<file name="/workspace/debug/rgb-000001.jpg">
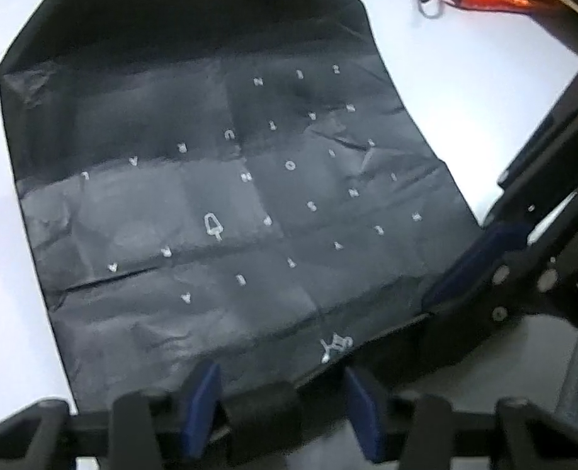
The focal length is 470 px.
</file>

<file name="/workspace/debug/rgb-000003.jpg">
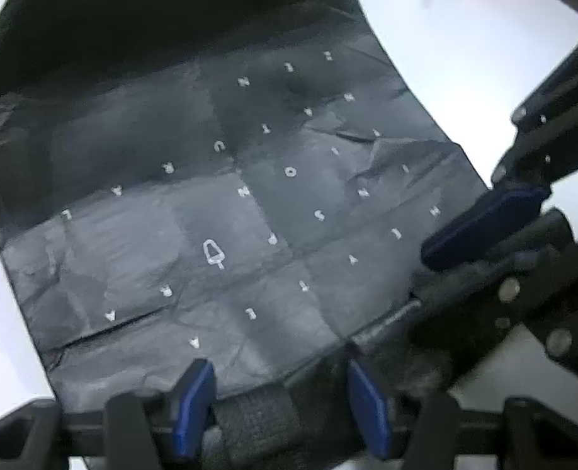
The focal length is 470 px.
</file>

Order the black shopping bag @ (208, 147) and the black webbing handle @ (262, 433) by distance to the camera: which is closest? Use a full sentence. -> Between the black shopping bag @ (208, 147) and the black webbing handle @ (262, 433), the one more in the foreground is the black webbing handle.
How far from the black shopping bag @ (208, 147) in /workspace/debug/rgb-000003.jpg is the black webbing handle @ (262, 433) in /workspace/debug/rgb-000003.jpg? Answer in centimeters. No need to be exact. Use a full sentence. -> The distance from the black webbing handle @ (262, 433) in /workspace/debug/rgb-000003.jpg to the black shopping bag @ (208, 147) in /workspace/debug/rgb-000003.jpg is 13 cm.
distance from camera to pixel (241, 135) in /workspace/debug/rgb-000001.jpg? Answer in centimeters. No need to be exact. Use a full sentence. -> Looking through the camera, pixel (241, 135) in /workspace/debug/rgb-000001.jpg is about 22 cm away.
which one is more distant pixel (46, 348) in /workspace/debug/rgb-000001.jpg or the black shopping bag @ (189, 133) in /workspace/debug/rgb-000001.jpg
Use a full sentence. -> As for pixel (46, 348) in /workspace/debug/rgb-000001.jpg and the black shopping bag @ (189, 133) in /workspace/debug/rgb-000001.jpg, the farther away is the black shopping bag @ (189, 133) in /workspace/debug/rgb-000001.jpg.
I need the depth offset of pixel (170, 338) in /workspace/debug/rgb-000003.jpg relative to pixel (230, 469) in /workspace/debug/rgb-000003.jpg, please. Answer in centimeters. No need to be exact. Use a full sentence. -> Compared with pixel (230, 469) in /workspace/debug/rgb-000003.jpg, pixel (170, 338) in /workspace/debug/rgb-000003.jpg is farther from the lens by 3 cm.
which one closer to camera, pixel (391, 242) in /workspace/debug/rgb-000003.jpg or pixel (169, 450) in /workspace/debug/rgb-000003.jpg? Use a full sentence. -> Looking at pixel (391, 242) in /workspace/debug/rgb-000003.jpg and pixel (169, 450) in /workspace/debug/rgb-000003.jpg, the camera sits closer to pixel (169, 450) in /workspace/debug/rgb-000003.jpg.
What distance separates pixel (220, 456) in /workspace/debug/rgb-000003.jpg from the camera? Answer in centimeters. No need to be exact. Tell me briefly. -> The camera depth at pixel (220, 456) in /workspace/debug/rgb-000003.jpg is 13 cm.
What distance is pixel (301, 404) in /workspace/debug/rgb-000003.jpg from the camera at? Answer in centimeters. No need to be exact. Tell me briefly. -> The camera is separated from pixel (301, 404) in /workspace/debug/rgb-000003.jpg by 14 cm.
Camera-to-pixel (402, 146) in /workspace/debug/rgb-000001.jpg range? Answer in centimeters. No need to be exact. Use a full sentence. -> In camera coordinates, pixel (402, 146) in /workspace/debug/rgb-000001.jpg has a depth of 24 cm.
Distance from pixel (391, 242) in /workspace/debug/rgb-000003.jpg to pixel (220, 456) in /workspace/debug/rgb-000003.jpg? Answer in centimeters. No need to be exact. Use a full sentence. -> The estimated distance from pixel (391, 242) in /workspace/debug/rgb-000003.jpg to pixel (220, 456) in /workspace/debug/rgb-000003.jpg is 11 cm.
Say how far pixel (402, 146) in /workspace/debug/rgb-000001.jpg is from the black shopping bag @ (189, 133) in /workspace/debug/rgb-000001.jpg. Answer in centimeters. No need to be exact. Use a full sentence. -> The Euclidean distance from pixel (402, 146) in /workspace/debug/rgb-000001.jpg to the black shopping bag @ (189, 133) in /workspace/debug/rgb-000001.jpg measures 11 cm.
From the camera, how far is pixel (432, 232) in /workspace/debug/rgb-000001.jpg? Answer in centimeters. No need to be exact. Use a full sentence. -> The camera sees pixel (432, 232) in /workspace/debug/rgb-000001.jpg at a depth of 21 cm.
